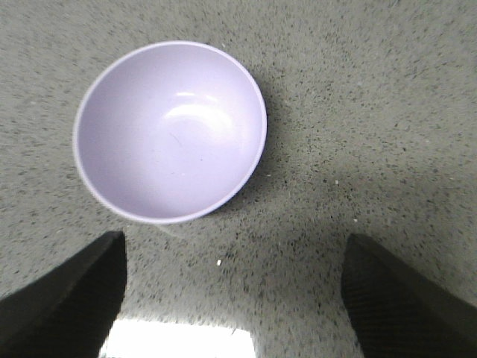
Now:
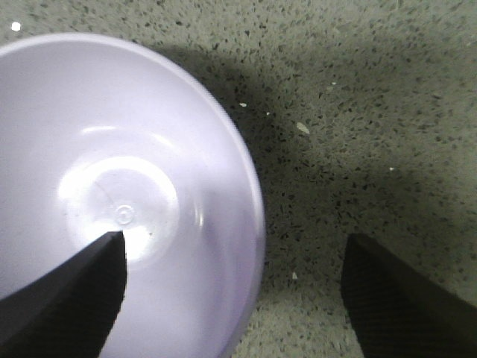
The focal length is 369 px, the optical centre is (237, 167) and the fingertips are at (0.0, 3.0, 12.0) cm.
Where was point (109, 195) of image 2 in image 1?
[179, 136]
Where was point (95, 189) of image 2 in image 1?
[171, 132]
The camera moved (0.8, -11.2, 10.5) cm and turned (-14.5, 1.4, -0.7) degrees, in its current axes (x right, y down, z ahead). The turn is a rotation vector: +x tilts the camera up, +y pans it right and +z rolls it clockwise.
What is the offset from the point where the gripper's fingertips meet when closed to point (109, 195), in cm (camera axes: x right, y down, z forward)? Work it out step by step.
Same point in image 1: (179, 136)
Lens distortion: small
Without the rotation = (179, 136) rotated by (14.5, -1.4, 0.7) degrees = (167, 37)
Parallax in y = 37 - 195 = -158 px
Pixels from centre = 37 - 167 = -130 px
Depth = (focal length * move down - pixels from centre * move ahead) / parallax = (369 * (-11.2) - (-130) * 10.5) / (-158) = (-4132.8 - (-1365)) / (-158) = -2767.8 / (-158) = 17.5 cm
Right of the camera = (x - centre x) * depth / focal length = (109 - 237) * 17.5 / 369 = -6.1 cm
Down from the camera = (y - centre y) * depth / focal length = (195 - 167) * 17.5 / 369 = 1.3 cm
Offset = (right, down, depth) - fingertips = (-6.1, 1.3, 17.5) - (0.0, 3.0, 12.0) = (-6.1, -1.7, 5.5) cm
Would the fingertips close on that exact spot? no
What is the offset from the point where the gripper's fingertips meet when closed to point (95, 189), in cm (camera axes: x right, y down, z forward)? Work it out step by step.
Same point in image 1: (171, 132)
Lens distortion: small
Without the rotation = (171, 132) rotated by (14.5, -1.4, 0.7) degrees = (158, 32)
Parallax in y = 32 - 189 = -157 px
Pixels from centre = 32 - 167 = -135 px
Depth = (focal length * move down - pixels from centre * move ahead) / parallax = (369 * (-11.2) - (-135) * 10.5) / (-157) = (-4132.8 - (-1417.5)) / (-157) = -2715.3 / (-157) = 17.3 cm
Right of the camera = (x - centre x) * depth / focal length = (95 - 237) * 17.3 / 369 = -6.7 cm
Down from the camera = (y - centre y) * depth / focal length = (189 - 167) * 17.3 / 369 = 1.0 cm
Offset = (right, down, depth) - fingertips = (-6.7, 1.0, 17.3) - (0.0, 3.0, 12.0) = (-6.7, -2.0, 5.3) cm
Would the fingertips close on that exact spot? no
